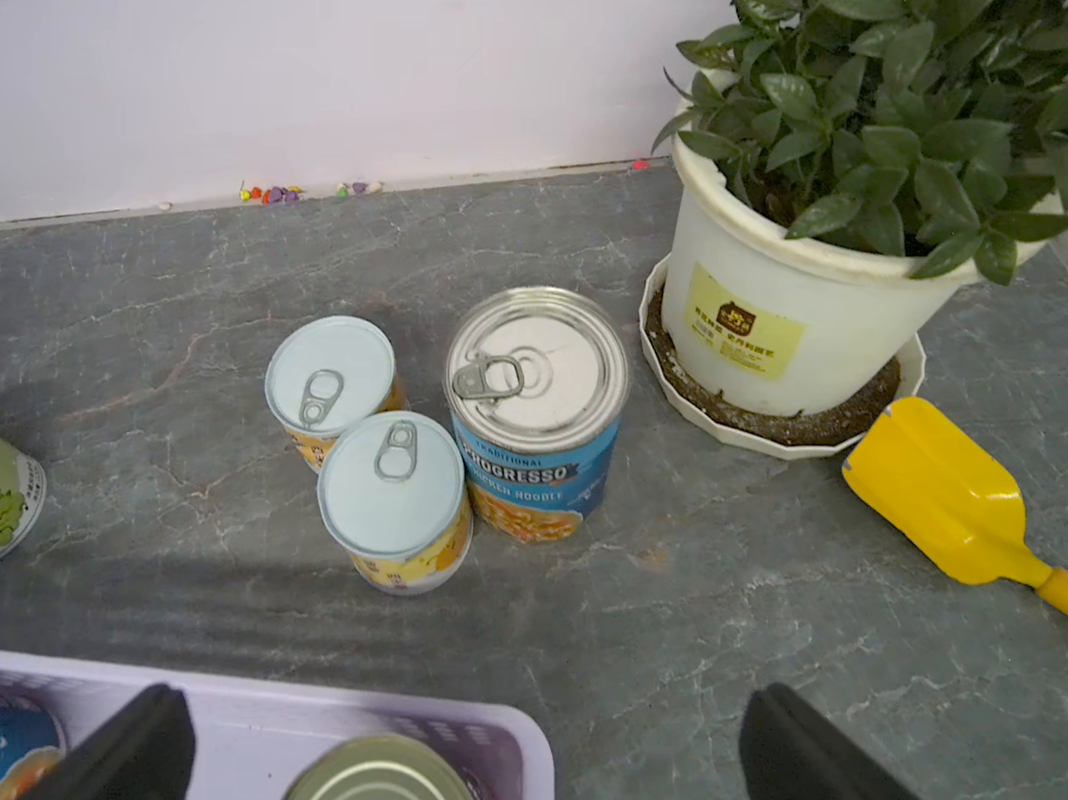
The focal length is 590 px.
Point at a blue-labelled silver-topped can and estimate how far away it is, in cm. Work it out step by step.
Location: (534, 365)
Edges: (455, 432), (626, 393)
Size in the image = sqrt((626 - 455)^2 + (432 - 393)^2) = 175 px
True size: about 7.6 cm
Distance = focal length * true size / size in the image = 590 * 7.6 / 175 = 25.6 cm
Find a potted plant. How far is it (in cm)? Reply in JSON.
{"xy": [924, 88], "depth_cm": 22.0}
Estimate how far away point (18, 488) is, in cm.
36.1
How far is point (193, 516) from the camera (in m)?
0.364
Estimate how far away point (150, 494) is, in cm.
37.5
